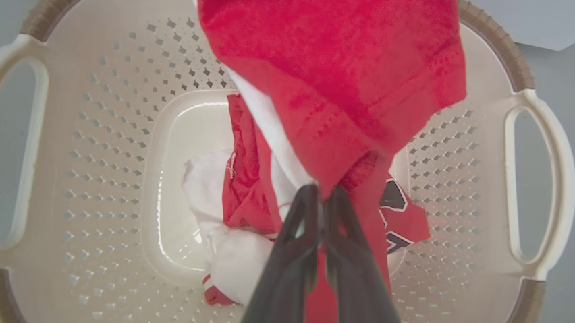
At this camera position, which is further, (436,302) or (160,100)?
(160,100)

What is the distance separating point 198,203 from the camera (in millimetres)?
320

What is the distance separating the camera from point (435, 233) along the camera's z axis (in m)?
0.28

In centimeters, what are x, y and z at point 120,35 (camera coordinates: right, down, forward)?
(-11.1, -8.5, 24.0)

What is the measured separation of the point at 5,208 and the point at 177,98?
0.595ft

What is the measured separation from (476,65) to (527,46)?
0.23 meters

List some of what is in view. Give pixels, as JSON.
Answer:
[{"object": "clothes", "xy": [330, 41]}]

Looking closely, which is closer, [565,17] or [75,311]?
[75,311]

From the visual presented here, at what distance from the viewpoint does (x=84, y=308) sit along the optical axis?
0.21 m

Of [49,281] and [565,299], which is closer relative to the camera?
[49,281]

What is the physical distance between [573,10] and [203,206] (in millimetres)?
387

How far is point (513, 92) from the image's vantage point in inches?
7.99

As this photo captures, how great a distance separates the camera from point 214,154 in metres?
0.33

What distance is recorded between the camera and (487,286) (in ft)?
0.66

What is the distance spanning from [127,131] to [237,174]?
96mm

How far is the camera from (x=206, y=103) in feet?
1.12

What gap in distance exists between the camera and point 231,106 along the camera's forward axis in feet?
1.09

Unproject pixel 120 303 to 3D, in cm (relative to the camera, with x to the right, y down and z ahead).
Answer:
(-11.1, 9.6, 23.2)
